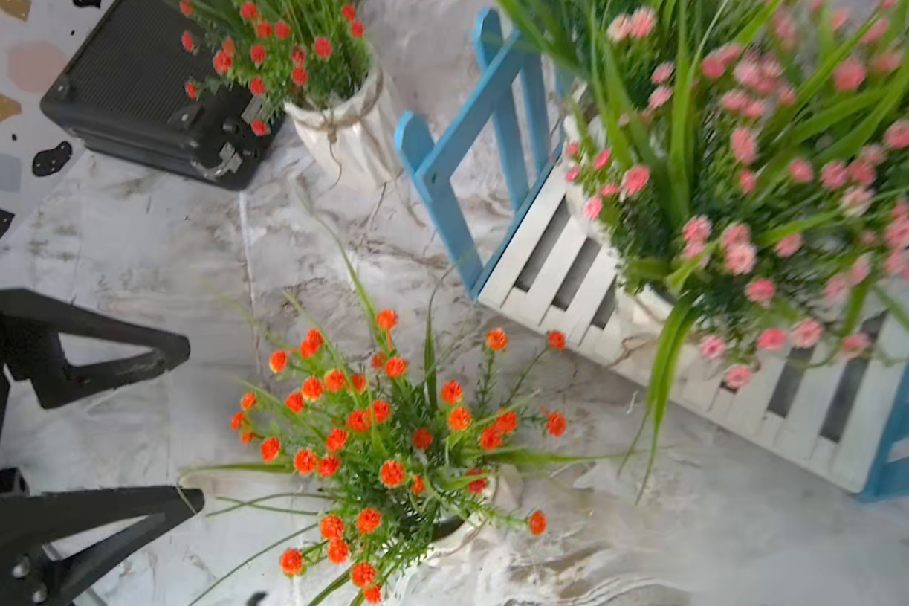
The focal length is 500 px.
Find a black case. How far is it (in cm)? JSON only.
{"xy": [119, 101], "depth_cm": 45.0}
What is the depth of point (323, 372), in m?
0.229
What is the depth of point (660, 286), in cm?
23.8
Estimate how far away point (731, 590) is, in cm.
30.2
